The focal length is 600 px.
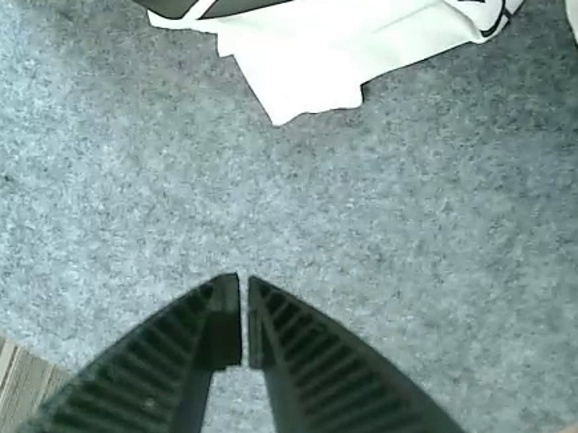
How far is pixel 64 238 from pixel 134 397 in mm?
206

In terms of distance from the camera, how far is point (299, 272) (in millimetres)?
264

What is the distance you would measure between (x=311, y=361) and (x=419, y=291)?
159 millimetres

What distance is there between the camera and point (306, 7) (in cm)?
20.7

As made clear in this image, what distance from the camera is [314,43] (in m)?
0.22

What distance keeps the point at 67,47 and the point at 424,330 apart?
200mm

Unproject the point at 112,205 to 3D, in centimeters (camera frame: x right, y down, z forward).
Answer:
(-8.1, -0.5, 27.4)

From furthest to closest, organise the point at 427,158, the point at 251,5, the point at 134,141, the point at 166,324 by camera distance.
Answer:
the point at 134,141 > the point at 427,158 > the point at 251,5 > the point at 166,324

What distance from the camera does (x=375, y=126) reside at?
24.5 centimetres

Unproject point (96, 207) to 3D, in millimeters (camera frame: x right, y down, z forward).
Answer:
(-89, -4, 276)

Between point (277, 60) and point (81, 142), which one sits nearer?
point (277, 60)

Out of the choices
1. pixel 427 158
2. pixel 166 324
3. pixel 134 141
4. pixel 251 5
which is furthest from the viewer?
pixel 134 141

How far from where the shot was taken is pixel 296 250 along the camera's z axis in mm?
262

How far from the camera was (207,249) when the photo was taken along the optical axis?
270 millimetres

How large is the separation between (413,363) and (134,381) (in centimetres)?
18.6

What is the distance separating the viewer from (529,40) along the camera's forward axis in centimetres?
22.8

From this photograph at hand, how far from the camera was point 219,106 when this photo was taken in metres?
0.26

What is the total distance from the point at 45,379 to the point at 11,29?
3.241ft

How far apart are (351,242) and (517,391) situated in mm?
91

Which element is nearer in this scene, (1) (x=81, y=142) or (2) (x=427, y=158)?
(2) (x=427, y=158)

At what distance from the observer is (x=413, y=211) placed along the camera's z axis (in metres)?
0.25

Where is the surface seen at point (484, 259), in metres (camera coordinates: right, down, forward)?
(0.080, 0.017, 0.248)

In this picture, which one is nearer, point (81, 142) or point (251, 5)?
point (251, 5)
